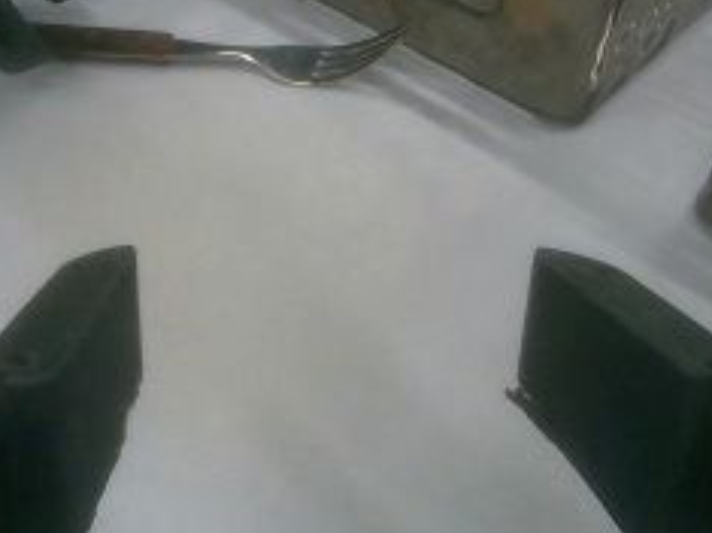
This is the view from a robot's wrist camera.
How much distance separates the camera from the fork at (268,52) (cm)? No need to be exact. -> 27
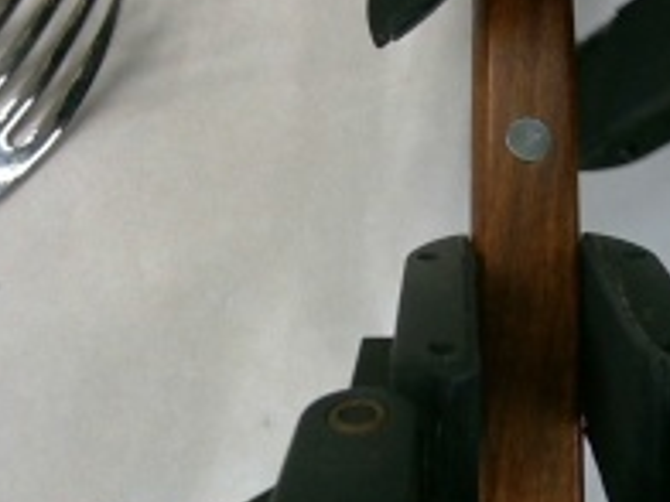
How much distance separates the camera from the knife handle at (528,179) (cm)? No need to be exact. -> 9
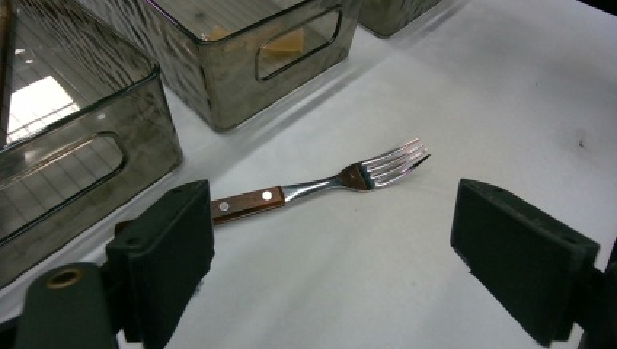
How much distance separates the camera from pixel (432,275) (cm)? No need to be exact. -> 19
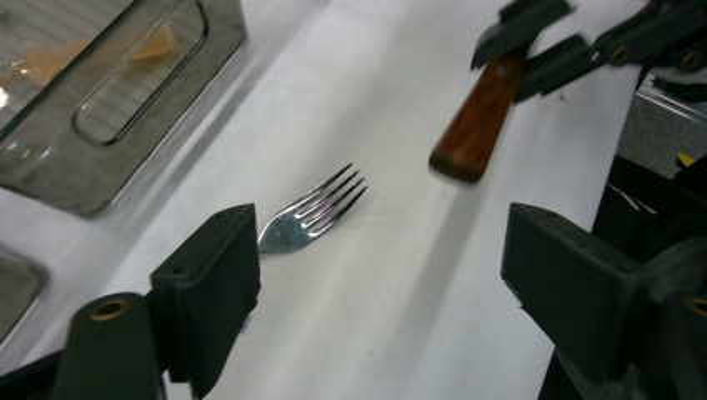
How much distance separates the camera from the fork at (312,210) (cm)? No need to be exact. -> 20
